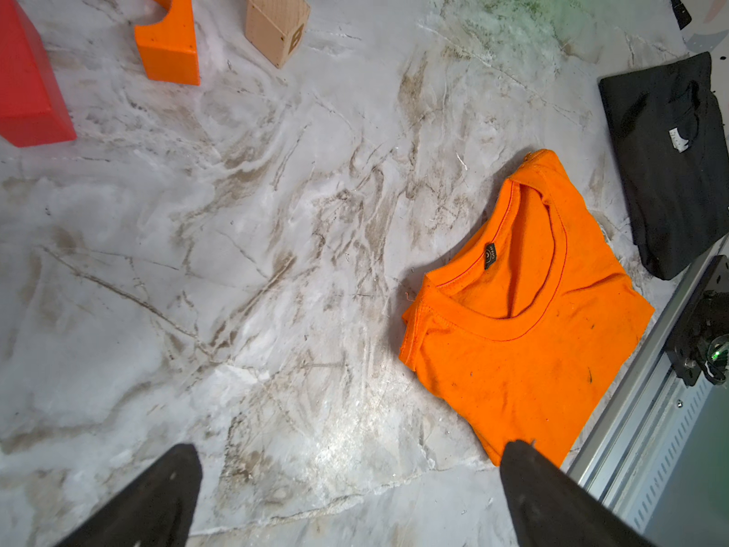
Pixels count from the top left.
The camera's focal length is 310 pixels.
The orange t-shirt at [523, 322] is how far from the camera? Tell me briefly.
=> The depth of the orange t-shirt at [523, 322] is 29.1 cm.
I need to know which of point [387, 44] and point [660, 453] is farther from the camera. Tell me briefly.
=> Ranking point [387, 44] and point [660, 453] by depth, the farther comes out as point [660, 453].
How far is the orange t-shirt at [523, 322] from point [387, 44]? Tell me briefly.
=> The orange t-shirt at [523, 322] and point [387, 44] sit about 25.9 cm from each other.
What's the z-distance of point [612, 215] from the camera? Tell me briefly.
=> Point [612, 215] appears at a camera distance of 38.5 cm.
